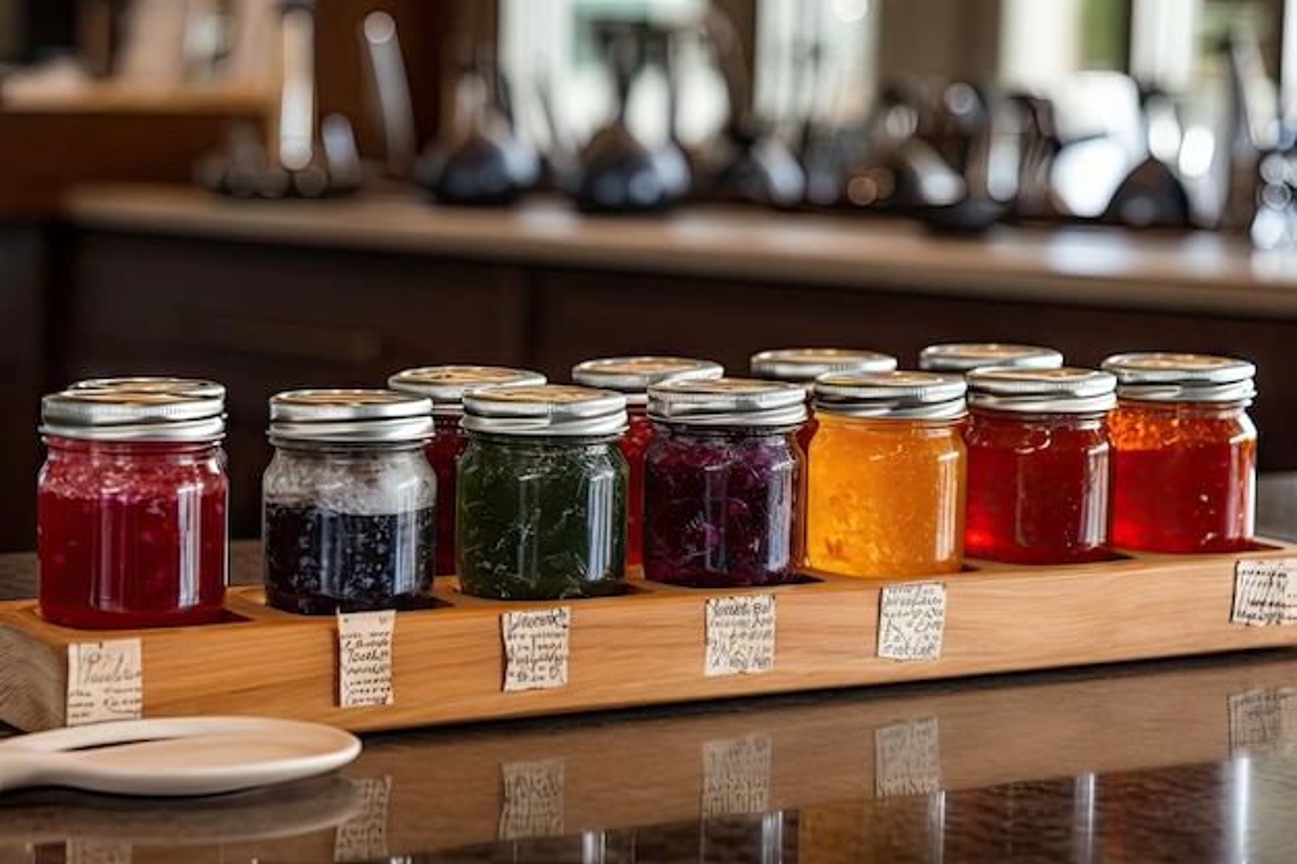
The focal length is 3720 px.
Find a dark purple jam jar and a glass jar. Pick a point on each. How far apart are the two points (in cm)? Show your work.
Dark purple jam jar: pixel (724, 483), depth ≈ 155.7 cm
Glass jar: pixel (133, 504), depth ≈ 146.1 cm
Gap across the image ≈ 23.4 cm
Depth gap = 155.7 - 146.1 = 9.6 cm
Straight-line distance = √(gap across the image² + depth gap²) = √(23.4² + 9.6²) = 25.3 cm
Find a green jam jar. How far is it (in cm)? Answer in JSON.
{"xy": [541, 494], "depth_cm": 152.2}
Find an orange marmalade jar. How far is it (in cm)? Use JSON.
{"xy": [887, 475], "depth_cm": 160.2}
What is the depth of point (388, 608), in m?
1.50
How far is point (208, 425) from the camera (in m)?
1.48
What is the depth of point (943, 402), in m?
1.60
